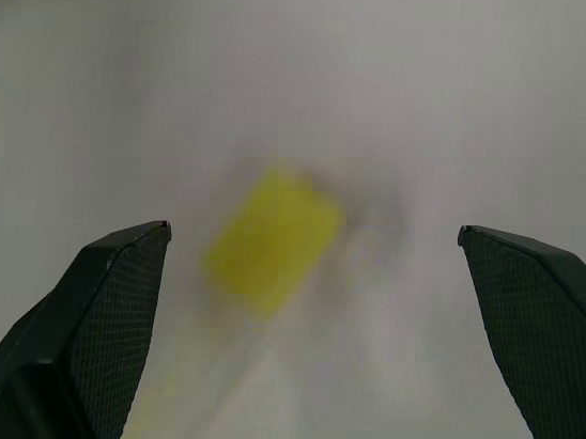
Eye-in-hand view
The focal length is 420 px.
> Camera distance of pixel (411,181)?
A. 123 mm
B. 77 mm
A. 123 mm
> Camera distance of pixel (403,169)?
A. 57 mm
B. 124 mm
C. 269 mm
B. 124 mm
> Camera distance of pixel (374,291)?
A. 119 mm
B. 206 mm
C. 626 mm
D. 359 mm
A. 119 mm
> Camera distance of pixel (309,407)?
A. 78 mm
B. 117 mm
B. 117 mm
